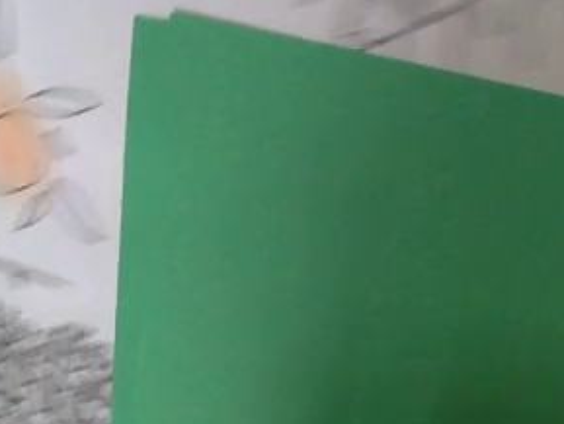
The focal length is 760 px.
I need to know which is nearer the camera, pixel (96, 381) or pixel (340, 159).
pixel (340, 159)
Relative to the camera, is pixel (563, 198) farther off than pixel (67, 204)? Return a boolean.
False
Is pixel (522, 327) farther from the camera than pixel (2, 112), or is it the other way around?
pixel (2, 112)
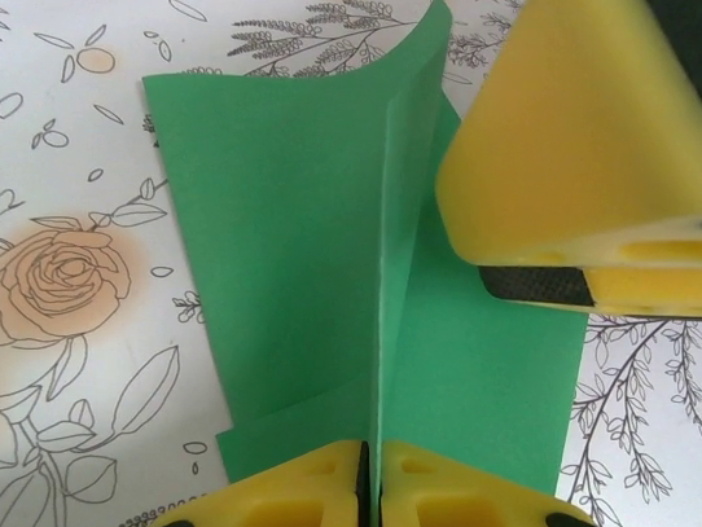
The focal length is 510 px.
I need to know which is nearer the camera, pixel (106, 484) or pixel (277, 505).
pixel (277, 505)
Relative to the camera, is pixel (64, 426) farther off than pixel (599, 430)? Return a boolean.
False
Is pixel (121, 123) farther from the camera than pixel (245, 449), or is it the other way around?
pixel (121, 123)
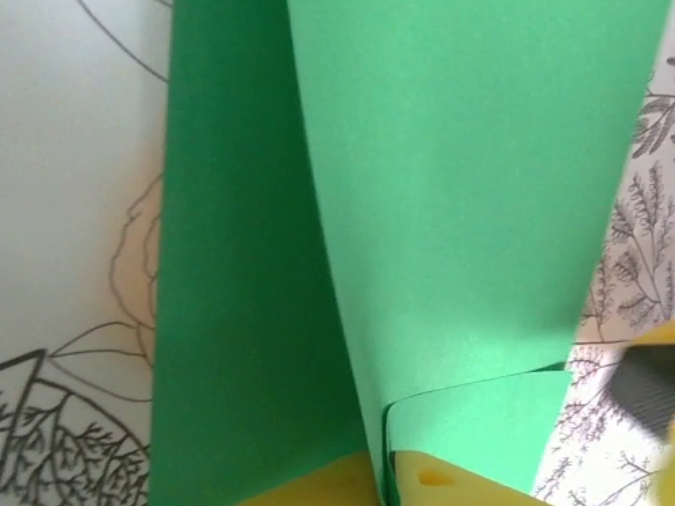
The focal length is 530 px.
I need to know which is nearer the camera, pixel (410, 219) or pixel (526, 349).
pixel (410, 219)
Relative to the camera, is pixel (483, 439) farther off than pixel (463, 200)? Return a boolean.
True
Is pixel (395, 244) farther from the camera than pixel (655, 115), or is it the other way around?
pixel (655, 115)
